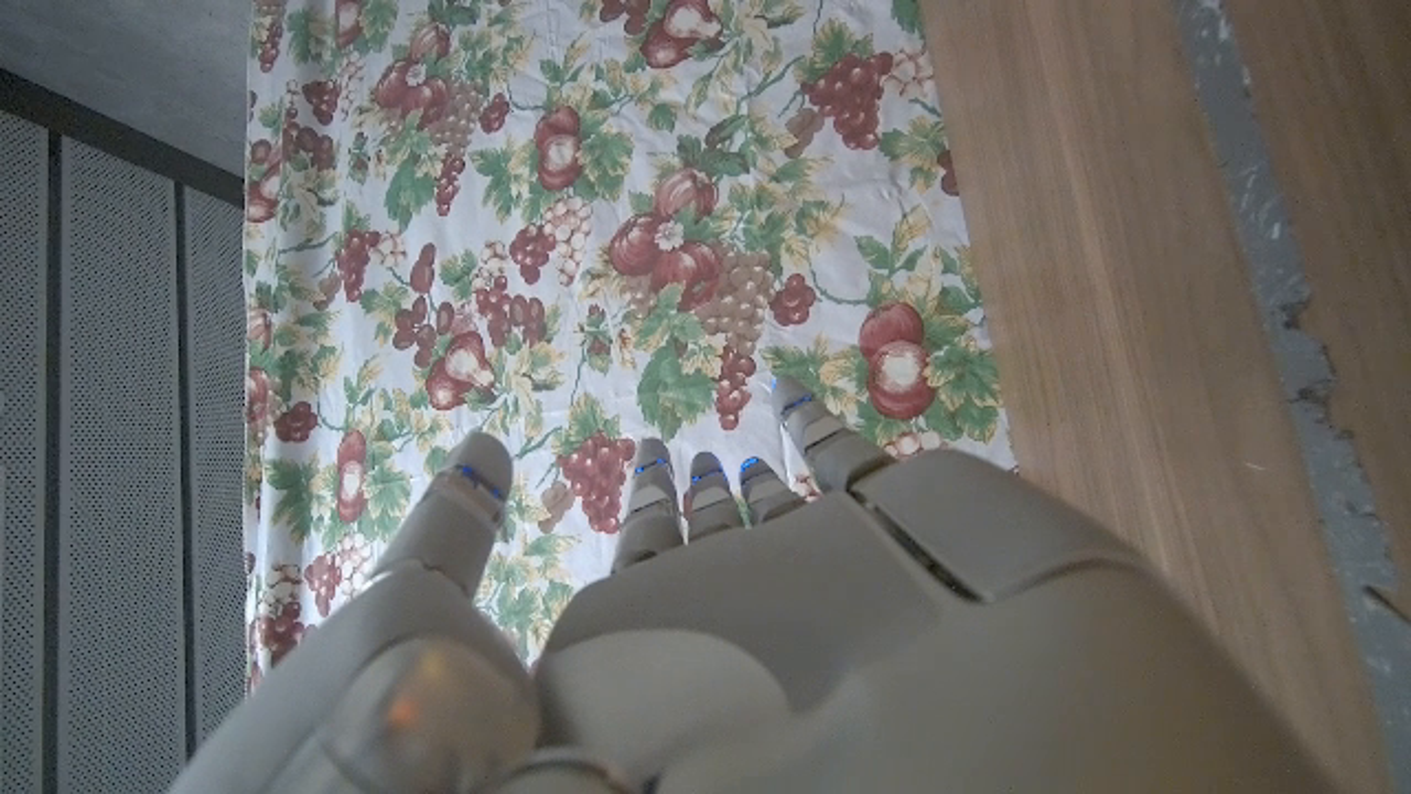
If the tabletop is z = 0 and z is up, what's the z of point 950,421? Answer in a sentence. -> Point 950,421 is 42 mm above the tabletop.
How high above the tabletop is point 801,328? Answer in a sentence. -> Point 801,328 is 151 mm above the tabletop.
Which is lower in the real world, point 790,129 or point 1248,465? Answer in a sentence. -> The one that's lower is point 1248,465.
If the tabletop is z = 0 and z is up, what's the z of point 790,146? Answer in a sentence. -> Point 790,146 is 133 mm above the tabletop.
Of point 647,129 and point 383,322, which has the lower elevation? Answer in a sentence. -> The one that's lower is point 647,129.
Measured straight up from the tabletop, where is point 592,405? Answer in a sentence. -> Point 592,405 is 366 mm above the tabletop.
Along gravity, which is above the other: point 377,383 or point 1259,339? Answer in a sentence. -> Of point 377,383 and point 1259,339, point 377,383 is higher.
